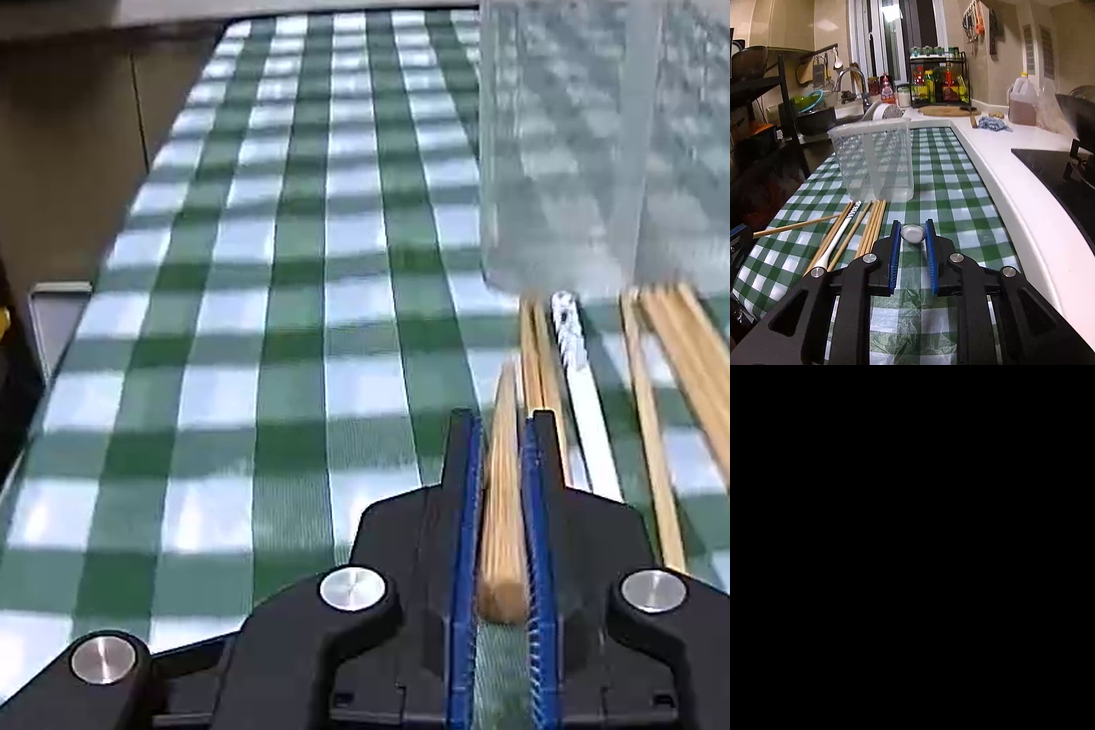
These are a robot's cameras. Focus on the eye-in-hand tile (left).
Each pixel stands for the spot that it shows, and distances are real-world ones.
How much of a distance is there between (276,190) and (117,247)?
0.326 feet

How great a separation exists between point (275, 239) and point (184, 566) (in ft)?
0.666

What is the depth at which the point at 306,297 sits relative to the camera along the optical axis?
1.194 feet

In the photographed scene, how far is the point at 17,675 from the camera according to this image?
215 mm

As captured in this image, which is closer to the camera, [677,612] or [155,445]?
[677,612]

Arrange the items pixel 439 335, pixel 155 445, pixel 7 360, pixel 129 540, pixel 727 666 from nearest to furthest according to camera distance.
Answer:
1. pixel 727 666
2. pixel 129 540
3. pixel 155 445
4. pixel 439 335
5. pixel 7 360

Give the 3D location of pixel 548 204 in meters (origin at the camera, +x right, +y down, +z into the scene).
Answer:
(0.078, -0.068, 0.329)

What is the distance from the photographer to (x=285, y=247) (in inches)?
15.74

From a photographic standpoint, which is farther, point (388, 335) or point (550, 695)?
point (388, 335)

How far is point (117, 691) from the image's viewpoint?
2.55 inches

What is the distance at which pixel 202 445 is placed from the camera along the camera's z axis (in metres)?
0.292

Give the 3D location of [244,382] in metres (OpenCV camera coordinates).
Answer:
(-0.048, 0.008, 0.319)

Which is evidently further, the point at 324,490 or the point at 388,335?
the point at 388,335

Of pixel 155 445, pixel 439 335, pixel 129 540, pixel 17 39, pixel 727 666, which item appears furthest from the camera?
pixel 17 39

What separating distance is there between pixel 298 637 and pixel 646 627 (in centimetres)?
3.2

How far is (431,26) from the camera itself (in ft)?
2.306

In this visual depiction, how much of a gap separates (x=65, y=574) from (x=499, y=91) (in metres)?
0.240

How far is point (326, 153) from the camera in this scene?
489mm

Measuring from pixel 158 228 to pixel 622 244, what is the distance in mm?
245

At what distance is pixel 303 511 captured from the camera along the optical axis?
0.870ft

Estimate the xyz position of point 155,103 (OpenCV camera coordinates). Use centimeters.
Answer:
(-22.8, -26.6, 79.6)

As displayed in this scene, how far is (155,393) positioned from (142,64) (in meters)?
0.571

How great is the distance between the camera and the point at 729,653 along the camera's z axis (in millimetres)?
63
